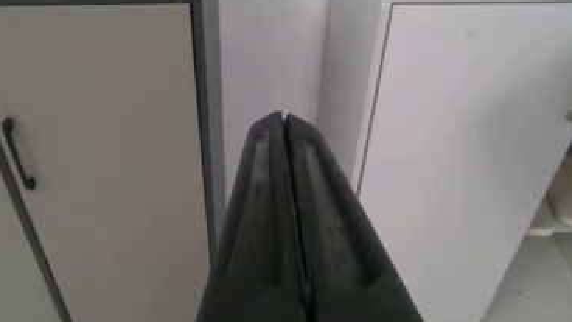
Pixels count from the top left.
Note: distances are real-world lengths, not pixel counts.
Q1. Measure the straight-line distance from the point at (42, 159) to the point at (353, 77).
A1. Roughly 0.38 metres.

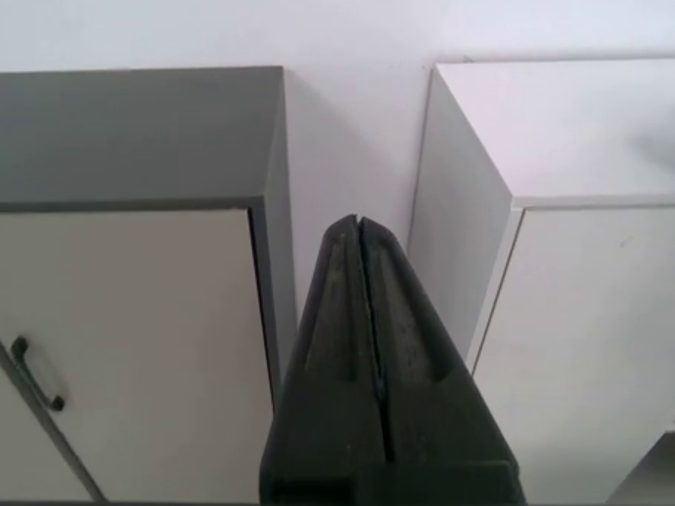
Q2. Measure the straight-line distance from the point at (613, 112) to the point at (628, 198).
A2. Roughly 0.15 metres.

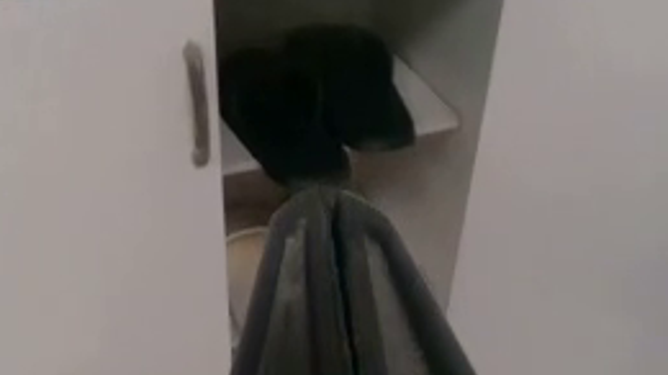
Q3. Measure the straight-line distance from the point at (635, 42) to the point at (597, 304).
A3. Roughly 0.24 metres.

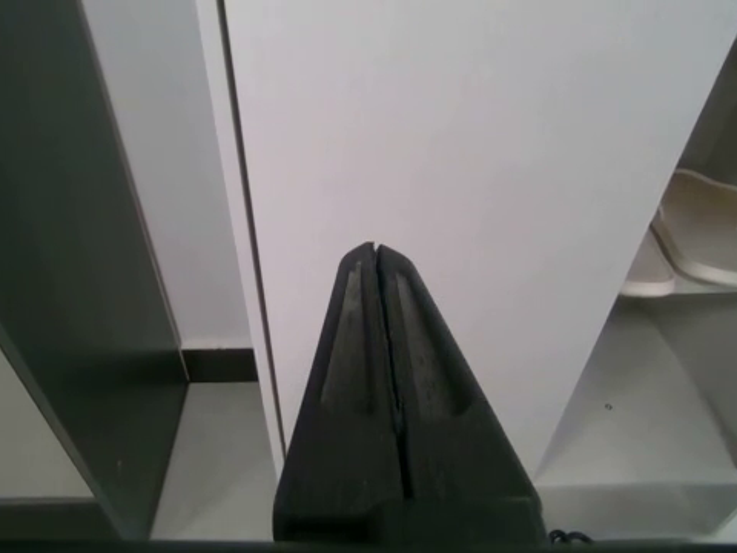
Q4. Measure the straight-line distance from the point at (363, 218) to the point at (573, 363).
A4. Roughly 0.21 metres.

